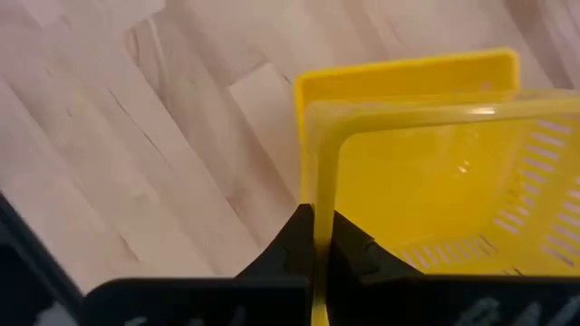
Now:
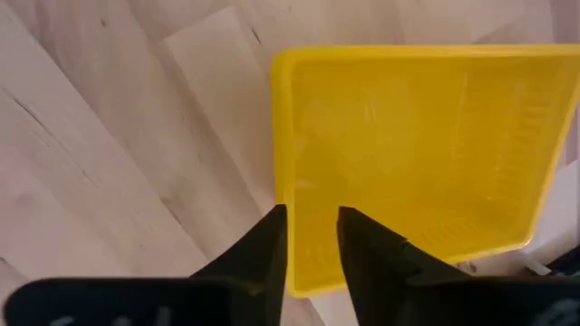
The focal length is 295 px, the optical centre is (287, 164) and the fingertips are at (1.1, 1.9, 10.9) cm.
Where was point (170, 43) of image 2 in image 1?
[231, 89]
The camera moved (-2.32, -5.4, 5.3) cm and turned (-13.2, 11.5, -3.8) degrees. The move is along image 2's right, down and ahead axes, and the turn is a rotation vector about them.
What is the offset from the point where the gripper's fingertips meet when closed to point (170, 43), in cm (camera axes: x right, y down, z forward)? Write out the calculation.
Match in image 1: (231, 89)
Lens distortion: small
With the camera's turn undone = (231, 89) rotated by (13.2, -11.5, 3.8) degrees = (166, -4)
Parallax in y = -4 - 43 = -47 px
Pixels from centre = -4 - 164 = -168 px
Depth = (focal length · move down - pixels from centre · move ahead) / parallax = (295 · (-5.4) - (-168) · 5.3) / (-47) = (-1593 - (-890.4)) / (-47) = -702.6 / (-47) = 14.9 cm
Right of the camera = (x - centre x) · depth / focal length = (170 - 287) · 14.9 / 295 = -5.9 cm
Down from the camera = (y - centre y) · depth / focal length = (43 - 164) · 14.9 / 295 = -6.1 cm
Offset = (right, down, depth) - fingertips = (-5.9, -6.1, 14.9) - (1.1, 1.9, 10.9) = (-7.0, -8.0, 4.0) cm
Between the fingers? no
